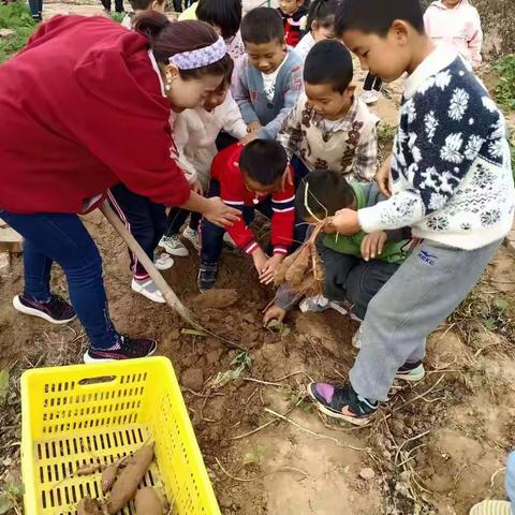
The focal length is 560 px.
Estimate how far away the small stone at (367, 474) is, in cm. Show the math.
Opposite edges: (358, 474), (375, 474)
True size: about 6.4 cm
Size in pixels = 375 - 358 = 17 px
Depth = focal length * true size / size in pixels = 560 * 6.4 / 17 = 210.8 cm
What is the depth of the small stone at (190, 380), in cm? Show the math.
Opposite edges: (180, 379), (203, 379)
True size: about 10.3 cm
Size in pixels = 203 - 180 = 23 px
Depth = focal length * true size / size in pixels = 560 * 10.3 / 23 = 250.8 cm
